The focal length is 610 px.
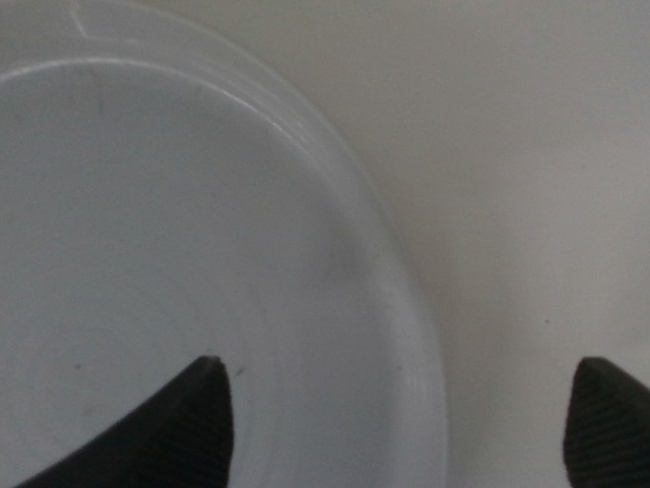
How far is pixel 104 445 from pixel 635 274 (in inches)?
4.75

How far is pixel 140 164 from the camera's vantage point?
170mm

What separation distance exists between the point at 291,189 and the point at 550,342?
0.076m

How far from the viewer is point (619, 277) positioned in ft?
0.471

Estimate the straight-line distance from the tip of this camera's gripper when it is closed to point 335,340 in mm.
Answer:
43

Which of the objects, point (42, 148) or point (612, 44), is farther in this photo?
point (42, 148)

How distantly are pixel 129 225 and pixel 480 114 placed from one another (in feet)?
0.323

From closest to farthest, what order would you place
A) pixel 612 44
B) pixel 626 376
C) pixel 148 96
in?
pixel 626 376
pixel 612 44
pixel 148 96

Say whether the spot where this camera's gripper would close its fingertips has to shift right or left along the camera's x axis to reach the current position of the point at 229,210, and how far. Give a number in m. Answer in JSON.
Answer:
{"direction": "left", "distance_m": 0.039}

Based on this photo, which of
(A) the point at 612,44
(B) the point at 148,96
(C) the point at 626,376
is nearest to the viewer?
(C) the point at 626,376

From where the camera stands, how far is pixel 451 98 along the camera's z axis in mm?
153

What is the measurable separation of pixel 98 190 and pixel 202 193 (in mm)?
31

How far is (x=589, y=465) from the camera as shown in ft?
0.343

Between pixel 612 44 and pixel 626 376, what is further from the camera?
pixel 612 44

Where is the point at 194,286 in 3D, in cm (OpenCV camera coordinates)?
(-3.5, 1.2, 16.8)

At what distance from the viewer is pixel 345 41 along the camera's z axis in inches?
6.25

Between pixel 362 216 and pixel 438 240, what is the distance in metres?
0.020

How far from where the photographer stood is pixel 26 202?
17.9 cm

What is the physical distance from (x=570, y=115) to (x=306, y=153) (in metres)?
0.066

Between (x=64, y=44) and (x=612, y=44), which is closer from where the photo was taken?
(x=612, y=44)

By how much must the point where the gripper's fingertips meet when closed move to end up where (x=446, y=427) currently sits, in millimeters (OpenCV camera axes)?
(17, 15, 36)

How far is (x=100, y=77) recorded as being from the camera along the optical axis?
0.172 m

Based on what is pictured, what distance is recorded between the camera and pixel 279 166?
160mm

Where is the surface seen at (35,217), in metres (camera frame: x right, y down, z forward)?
(-0.081, -0.007, 0.179)

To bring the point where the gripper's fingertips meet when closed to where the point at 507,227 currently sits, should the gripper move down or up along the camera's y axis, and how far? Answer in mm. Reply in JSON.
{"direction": "up", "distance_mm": 36}

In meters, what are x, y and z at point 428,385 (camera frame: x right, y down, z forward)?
(0.026, 0.036, 0.154)

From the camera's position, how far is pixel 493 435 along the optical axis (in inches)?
6.05
